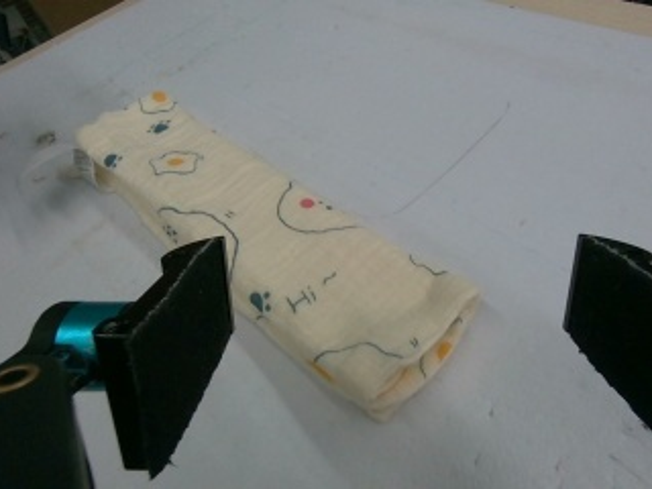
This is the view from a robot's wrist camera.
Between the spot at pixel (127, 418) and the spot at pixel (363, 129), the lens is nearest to the spot at pixel (127, 418).
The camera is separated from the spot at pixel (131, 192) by 27 cm.
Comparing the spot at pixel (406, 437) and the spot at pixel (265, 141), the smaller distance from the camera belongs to the spot at pixel (406, 437).
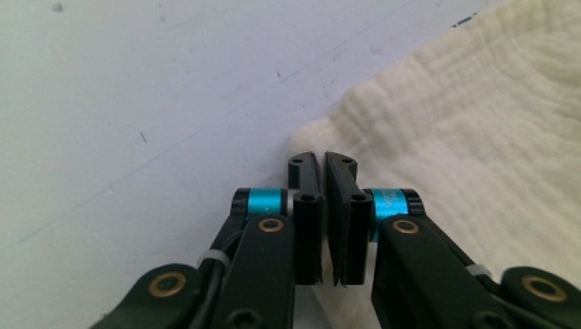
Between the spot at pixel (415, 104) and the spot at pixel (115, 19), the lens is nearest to the spot at pixel (415, 104).
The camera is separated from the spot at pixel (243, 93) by 13 cm.
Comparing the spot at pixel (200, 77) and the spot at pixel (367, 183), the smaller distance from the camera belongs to the spot at pixel (367, 183).
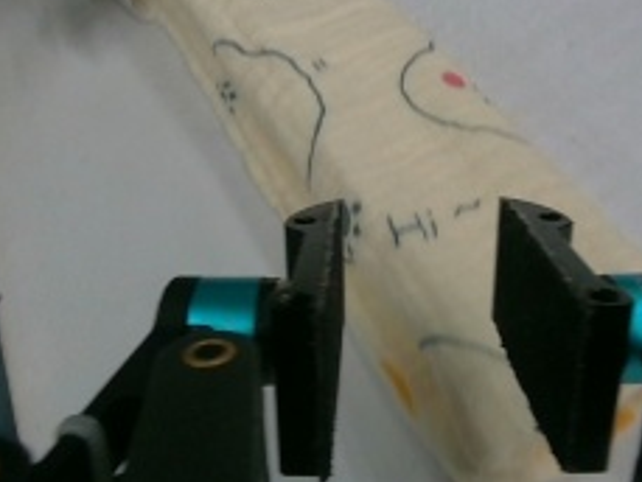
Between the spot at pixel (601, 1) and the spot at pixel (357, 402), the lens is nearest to the spot at pixel (357, 402).
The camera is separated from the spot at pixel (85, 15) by 30 cm.
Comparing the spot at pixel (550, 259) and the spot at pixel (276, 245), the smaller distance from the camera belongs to the spot at pixel (550, 259).
